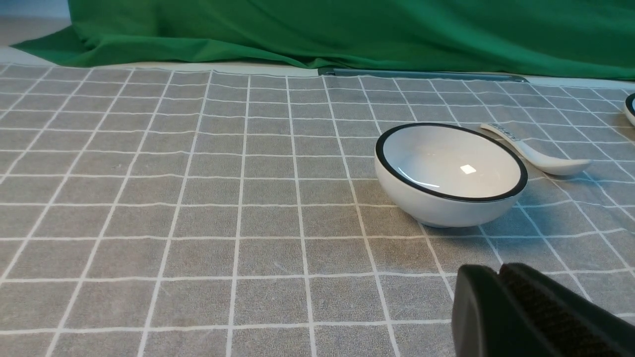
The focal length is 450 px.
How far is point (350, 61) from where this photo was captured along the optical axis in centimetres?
61.5

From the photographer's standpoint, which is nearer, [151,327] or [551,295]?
[551,295]

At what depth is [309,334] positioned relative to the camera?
10.45 inches

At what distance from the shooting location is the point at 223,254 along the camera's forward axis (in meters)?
0.313

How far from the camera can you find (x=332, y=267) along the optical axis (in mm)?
311

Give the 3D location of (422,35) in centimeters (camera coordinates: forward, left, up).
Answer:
(61.1, -14.1, 20.2)

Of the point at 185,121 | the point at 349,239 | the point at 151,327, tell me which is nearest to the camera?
the point at 151,327

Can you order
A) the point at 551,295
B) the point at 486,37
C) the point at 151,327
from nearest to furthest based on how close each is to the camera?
the point at 551,295
the point at 151,327
the point at 486,37

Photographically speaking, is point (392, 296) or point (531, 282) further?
point (392, 296)

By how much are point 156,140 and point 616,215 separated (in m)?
0.420

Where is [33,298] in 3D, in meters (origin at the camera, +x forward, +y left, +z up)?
(0.272, 0.173, -0.069)

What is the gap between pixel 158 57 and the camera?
0.575 meters

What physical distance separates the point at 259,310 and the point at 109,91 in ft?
1.155

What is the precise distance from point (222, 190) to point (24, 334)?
168 mm

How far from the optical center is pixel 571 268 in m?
0.330

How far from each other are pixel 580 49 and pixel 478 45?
156mm

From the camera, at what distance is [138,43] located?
562 mm

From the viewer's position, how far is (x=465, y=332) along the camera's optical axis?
0.109 meters

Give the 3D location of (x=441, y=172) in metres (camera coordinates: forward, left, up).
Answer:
(0.376, -0.103, 0.010)

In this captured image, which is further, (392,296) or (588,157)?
(588,157)

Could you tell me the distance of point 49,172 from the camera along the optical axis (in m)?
0.373

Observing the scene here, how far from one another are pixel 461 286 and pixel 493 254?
0.797 ft
